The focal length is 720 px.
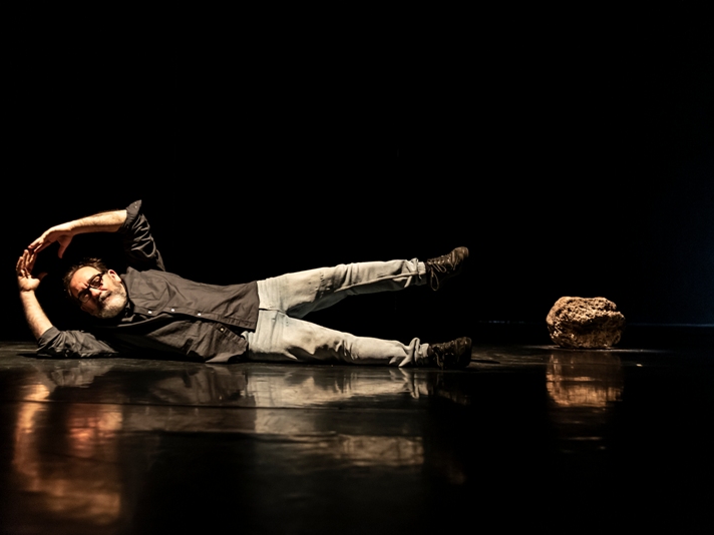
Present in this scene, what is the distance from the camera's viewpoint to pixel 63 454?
1527 mm

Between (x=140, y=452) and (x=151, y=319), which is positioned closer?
(x=140, y=452)

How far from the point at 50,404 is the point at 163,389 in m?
0.37

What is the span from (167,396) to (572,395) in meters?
1.27

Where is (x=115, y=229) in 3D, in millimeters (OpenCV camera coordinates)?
(-1099, -171, 3294)

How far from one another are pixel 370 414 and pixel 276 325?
1.24 m

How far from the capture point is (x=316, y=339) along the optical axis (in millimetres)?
2998

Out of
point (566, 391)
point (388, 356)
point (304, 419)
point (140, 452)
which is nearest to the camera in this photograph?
point (140, 452)

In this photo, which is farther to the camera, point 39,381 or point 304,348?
point 304,348

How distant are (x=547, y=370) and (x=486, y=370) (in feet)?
0.86

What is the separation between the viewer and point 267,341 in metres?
3.07

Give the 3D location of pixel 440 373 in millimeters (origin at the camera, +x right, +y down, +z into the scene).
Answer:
(323, 408, 2758)

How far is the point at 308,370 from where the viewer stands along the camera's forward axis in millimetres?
2868

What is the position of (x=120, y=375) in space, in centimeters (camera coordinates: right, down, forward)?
(-87, 40, 267)

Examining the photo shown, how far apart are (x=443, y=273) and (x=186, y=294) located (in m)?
1.12

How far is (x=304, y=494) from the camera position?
1.26m

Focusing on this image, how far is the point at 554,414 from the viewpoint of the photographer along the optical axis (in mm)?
1964

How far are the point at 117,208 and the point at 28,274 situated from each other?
1034mm

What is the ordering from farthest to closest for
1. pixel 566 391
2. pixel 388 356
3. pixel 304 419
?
1. pixel 388 356
2. pixel 566 391
3. pixel 304 419

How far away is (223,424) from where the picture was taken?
71.1 inches

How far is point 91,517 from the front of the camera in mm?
1170

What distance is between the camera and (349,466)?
1.42m

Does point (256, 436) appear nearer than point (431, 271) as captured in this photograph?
Yes
